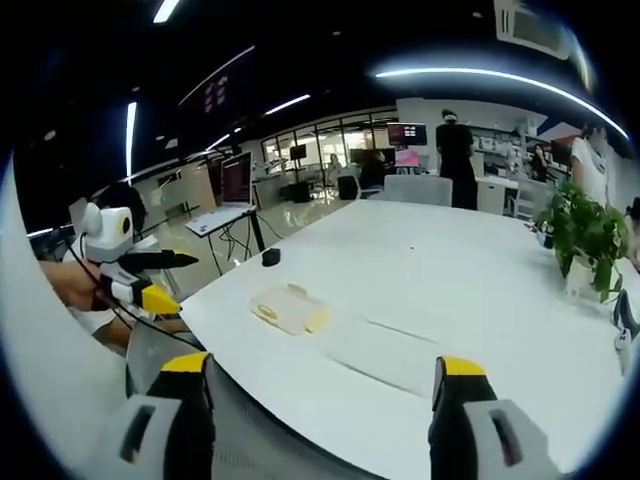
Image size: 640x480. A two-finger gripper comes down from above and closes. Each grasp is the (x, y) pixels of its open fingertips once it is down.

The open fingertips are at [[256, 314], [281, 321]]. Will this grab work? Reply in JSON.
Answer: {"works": true}

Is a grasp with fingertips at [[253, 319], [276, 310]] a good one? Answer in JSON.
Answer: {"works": true}

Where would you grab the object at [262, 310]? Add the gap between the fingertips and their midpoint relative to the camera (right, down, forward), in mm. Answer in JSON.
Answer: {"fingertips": [[255, 321], [282, 313]], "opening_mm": 64, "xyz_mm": [-113, 135, 433]}

